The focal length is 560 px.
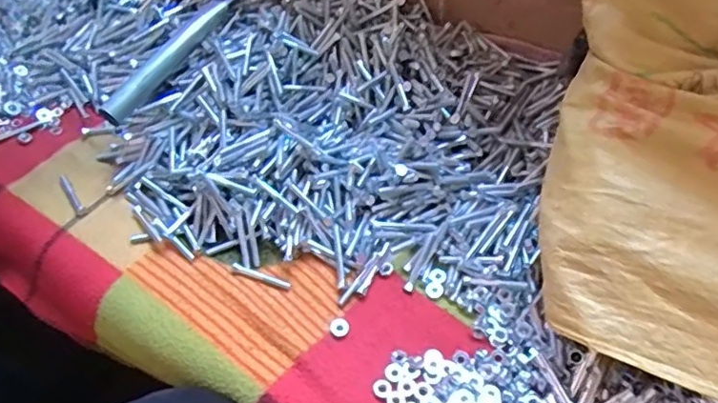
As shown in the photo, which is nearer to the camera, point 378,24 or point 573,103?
point 573,103

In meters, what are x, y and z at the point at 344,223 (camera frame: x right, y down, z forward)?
(-0.013, 0.020, 0.523)

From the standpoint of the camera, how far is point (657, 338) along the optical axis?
0.384 meters

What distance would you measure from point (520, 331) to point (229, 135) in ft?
1.051

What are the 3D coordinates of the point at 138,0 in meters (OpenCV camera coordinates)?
(-0.278, -0.254, 0.714)

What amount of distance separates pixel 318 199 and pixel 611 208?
0.256m

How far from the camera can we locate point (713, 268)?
375 millimetres

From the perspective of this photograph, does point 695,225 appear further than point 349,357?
No

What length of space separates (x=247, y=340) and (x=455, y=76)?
13.34 inches

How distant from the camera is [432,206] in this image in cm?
54.0

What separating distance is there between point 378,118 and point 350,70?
0.069m

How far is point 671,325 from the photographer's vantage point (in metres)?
0.381

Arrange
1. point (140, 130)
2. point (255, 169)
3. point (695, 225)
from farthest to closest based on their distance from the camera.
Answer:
point (140, 130), point (255, 169), point (695, 225)

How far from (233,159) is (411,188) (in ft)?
0.563

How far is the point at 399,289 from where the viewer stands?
508 mm

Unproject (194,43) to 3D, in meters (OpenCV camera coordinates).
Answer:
(-0.174, -0.168, 0.600)

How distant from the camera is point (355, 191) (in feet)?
1.746

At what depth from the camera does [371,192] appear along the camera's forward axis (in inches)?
20.98

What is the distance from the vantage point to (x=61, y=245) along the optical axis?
0.530 metres

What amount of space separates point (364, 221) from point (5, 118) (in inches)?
16.97

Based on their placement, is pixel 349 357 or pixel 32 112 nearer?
pixel 349 357

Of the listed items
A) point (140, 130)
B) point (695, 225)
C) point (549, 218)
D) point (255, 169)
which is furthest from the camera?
point (140, 130)

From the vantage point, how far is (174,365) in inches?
18.44
